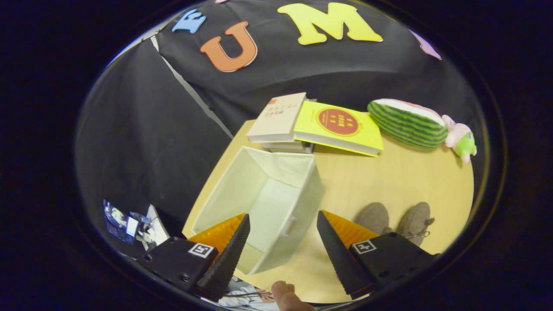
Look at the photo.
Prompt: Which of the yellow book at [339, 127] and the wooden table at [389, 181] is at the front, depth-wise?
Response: the wooden table

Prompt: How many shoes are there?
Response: Two shoes.

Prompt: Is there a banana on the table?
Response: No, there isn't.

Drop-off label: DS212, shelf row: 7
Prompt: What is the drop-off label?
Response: DS212

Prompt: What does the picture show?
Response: A gripper is held over a light wooden table with an open pale bin, books, a watermelon-patterned object, a pink and green soft item and a pair of shoes, with colourful letters on a dark backdrop behind.

